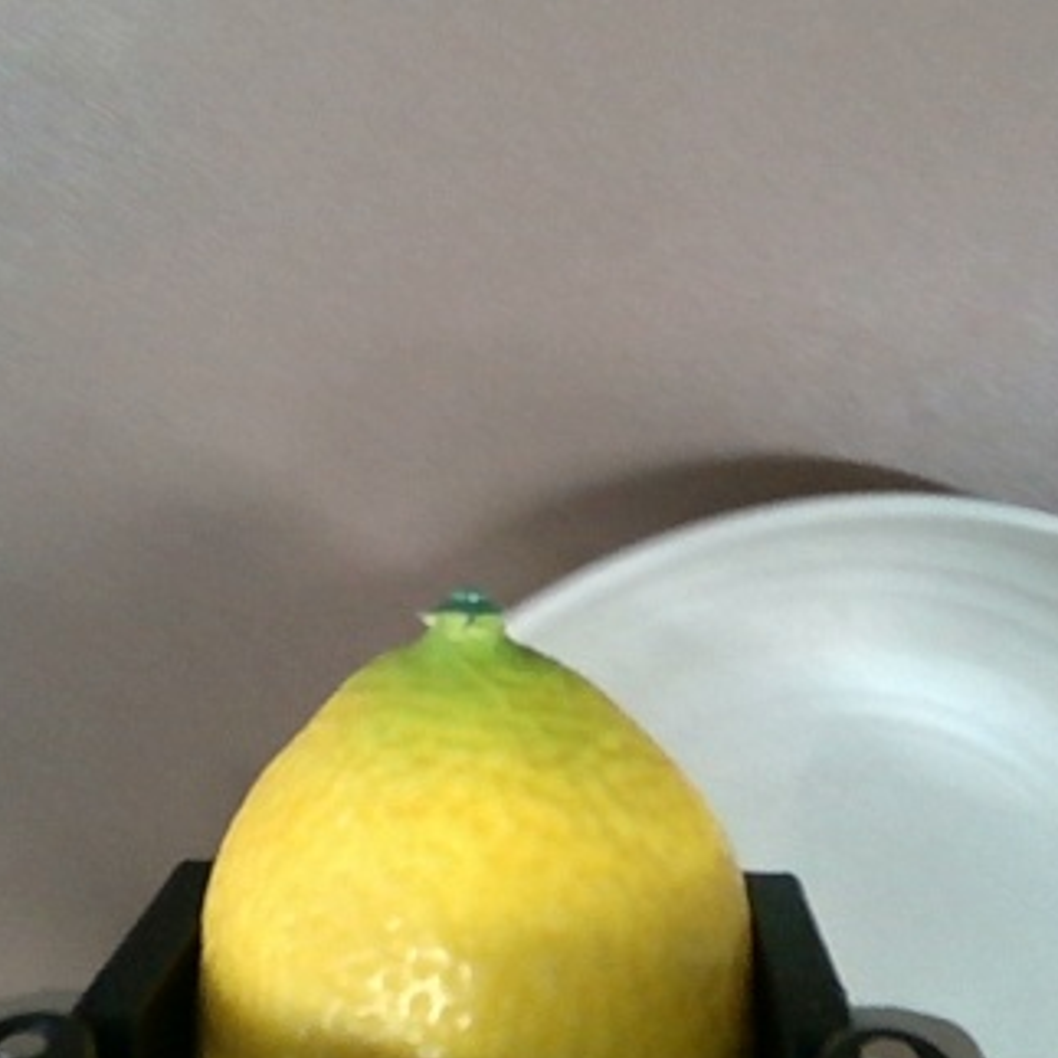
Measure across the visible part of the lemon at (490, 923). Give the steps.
Real span ≈ 5.6 cm
Edges: (204, 923), (748, 923)
Apparent span = 748 - 204 = 544 px
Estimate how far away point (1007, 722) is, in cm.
21.2
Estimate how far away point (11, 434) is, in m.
0.198
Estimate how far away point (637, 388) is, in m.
0.206
